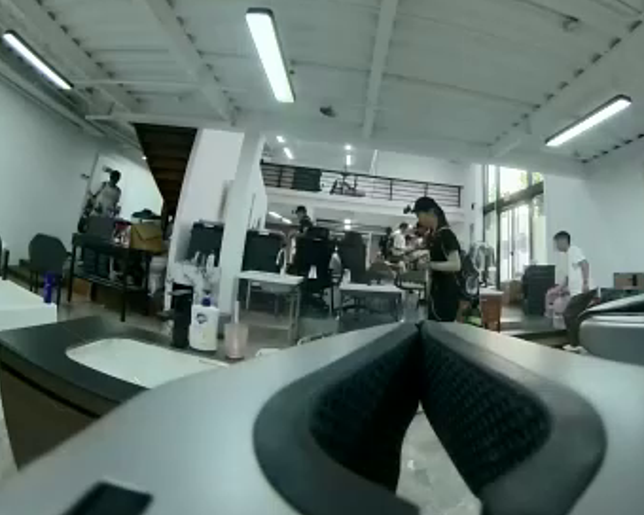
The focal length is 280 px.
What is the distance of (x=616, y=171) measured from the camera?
114.35 inches

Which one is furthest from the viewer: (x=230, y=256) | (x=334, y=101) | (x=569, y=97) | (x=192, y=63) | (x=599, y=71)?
(x=230, y=256)

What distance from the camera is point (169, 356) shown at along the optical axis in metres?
1.021

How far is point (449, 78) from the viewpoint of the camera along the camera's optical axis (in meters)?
2.313

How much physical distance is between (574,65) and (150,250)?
5.808 meters

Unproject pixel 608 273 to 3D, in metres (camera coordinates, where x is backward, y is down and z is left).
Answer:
(-3.279, 0.580, -4.536)

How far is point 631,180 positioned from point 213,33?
19.633 feet

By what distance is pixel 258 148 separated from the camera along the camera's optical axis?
405.1 centimetres

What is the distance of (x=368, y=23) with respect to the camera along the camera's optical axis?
1844mm

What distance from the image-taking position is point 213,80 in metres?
3.135

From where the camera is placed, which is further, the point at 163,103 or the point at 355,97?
the point at 163,103

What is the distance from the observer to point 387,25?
1648 millimetres

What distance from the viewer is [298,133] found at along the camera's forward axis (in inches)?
156.80

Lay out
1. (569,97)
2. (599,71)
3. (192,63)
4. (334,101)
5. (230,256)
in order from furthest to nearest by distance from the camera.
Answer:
(230,256)
(334,101)
(192,63)
(569,97)
(599,71)

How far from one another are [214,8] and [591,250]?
630.5cm

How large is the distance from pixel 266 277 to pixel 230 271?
543 millimetres

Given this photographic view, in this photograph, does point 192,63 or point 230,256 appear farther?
point 230,256

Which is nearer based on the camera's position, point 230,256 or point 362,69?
point 362,69

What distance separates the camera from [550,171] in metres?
3.668

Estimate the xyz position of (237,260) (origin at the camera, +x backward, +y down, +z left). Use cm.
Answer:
(-407.9, 5.6, 113.2)

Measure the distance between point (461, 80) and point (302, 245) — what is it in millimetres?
2951

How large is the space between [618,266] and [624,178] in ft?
4.810

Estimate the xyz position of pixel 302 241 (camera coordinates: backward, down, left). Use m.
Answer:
(-4.150, -0.220, 0.279)
